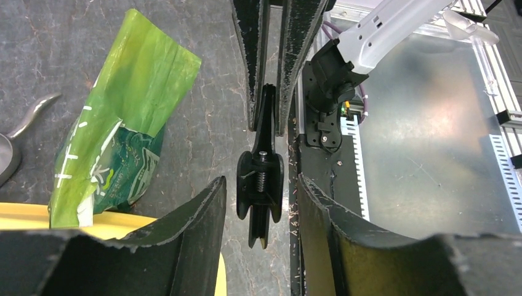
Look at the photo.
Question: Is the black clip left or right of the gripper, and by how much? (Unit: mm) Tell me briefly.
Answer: Roughly 1 mm left.

